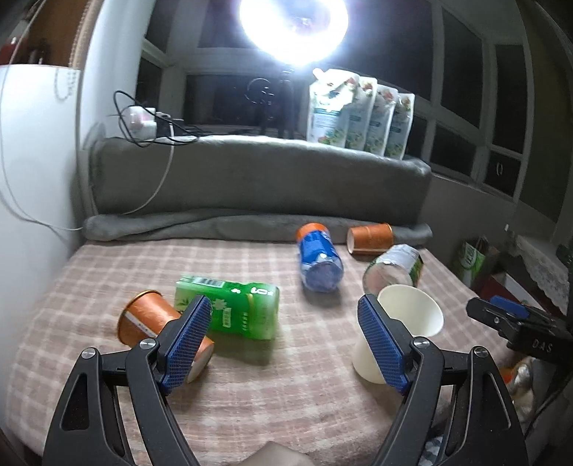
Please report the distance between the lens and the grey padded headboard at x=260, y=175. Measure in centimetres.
45 centimetres, roughly.

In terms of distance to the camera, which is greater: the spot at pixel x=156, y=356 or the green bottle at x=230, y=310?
It would be the green bottle at x=230, y=310.

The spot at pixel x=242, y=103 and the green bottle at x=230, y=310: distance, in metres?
Estimated: 1.16 metres.

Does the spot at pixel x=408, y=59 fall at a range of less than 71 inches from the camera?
yes

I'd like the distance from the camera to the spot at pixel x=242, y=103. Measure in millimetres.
It's roughly 1072 millimetres from the lens.

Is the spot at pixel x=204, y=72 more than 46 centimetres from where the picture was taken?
yes

